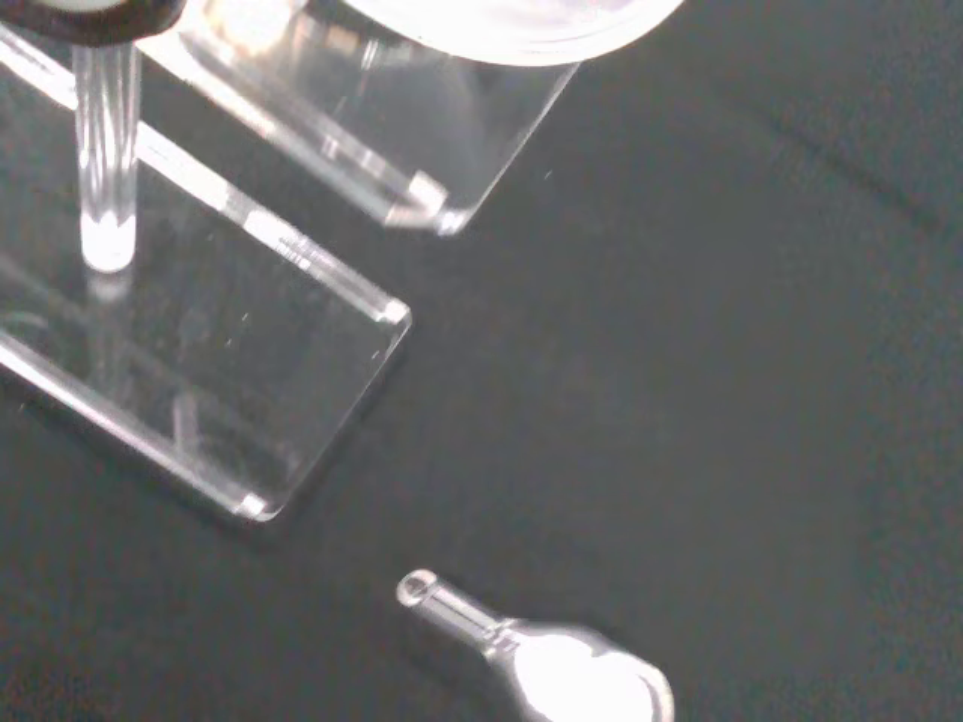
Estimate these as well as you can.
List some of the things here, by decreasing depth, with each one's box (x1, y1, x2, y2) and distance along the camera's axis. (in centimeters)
- clear acrylic stand: [138, 0, 576, 235], 39.0 cm
- clear acrylic stand: [0, 24, 411, 520], 32.5 cm
- clear glass flask: [397, 570, 674, 722], 32.0 cm

